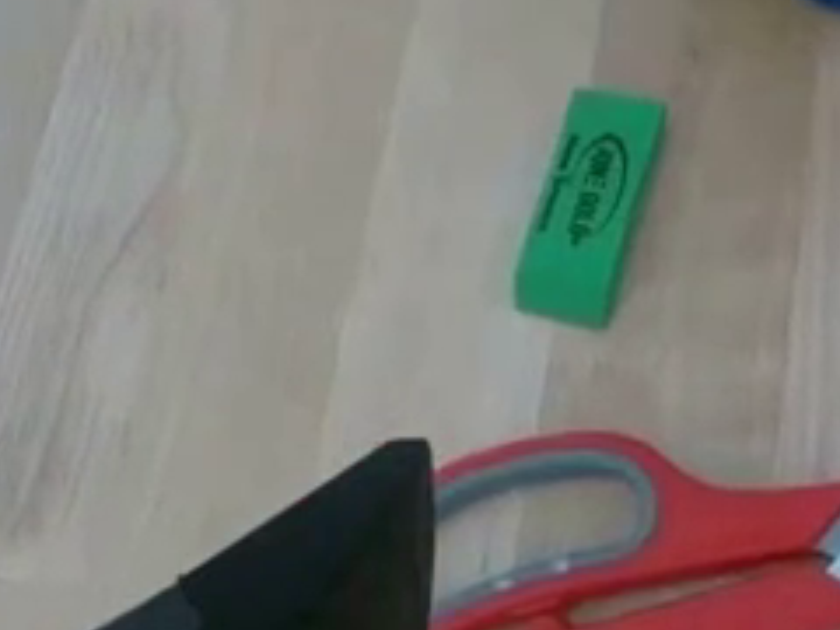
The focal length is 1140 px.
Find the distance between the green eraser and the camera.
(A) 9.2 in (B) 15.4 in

(A)

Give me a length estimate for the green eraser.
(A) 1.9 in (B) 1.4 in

(A)

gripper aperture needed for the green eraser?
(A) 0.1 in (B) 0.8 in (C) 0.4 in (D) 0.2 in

(B)

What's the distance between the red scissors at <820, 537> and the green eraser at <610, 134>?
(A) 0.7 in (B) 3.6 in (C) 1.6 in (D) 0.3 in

(B)

